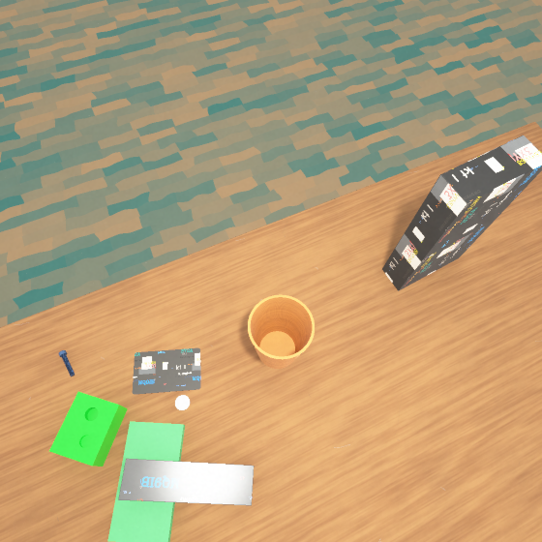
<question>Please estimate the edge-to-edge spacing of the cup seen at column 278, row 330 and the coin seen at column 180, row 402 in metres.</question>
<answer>0.102</answer>
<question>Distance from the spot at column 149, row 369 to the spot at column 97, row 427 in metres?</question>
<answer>0.092</answer>
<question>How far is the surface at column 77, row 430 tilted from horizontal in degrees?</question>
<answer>0</answer>
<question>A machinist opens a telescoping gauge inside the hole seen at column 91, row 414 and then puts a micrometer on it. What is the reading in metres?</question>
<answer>0.015</answer>
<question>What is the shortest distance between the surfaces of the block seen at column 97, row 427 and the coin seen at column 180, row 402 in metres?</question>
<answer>0.059</answer>
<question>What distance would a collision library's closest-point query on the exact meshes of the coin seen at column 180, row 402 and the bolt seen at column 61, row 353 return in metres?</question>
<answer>0.133</answer>
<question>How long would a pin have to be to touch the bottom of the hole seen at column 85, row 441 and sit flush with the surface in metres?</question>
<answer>0.005</answer>
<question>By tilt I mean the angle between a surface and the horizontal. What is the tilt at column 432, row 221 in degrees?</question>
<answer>90</answer>
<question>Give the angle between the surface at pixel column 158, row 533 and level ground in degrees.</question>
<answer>0</answer>
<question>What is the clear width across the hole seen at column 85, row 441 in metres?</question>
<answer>0.014</answer>
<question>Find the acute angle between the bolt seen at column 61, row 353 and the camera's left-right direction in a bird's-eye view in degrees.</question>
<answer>56</answer>
